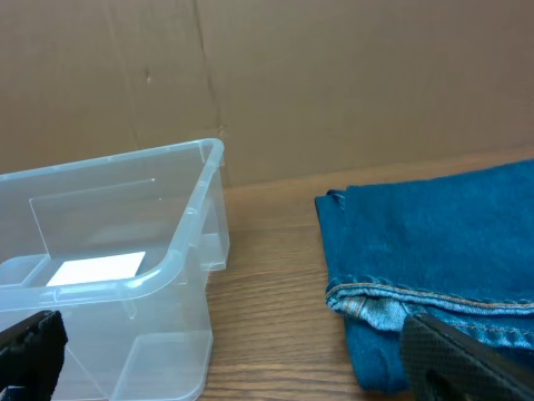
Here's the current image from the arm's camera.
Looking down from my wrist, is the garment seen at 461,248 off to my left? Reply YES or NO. NO
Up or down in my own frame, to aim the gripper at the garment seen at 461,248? Down
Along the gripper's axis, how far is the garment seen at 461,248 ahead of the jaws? Approximately 195 millimeters
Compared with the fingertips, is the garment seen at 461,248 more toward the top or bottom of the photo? Top
